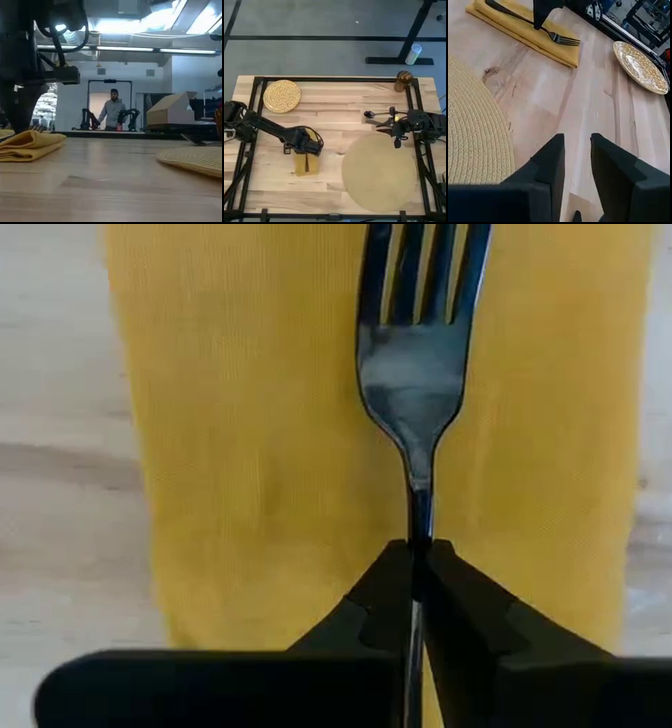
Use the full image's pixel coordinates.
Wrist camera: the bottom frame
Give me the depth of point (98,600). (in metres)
0.144
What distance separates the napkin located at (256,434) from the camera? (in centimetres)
12.4
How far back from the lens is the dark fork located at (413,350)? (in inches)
4.0
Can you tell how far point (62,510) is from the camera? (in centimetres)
13.6
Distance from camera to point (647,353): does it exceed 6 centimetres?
Yep.
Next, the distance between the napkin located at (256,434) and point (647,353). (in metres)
0.112
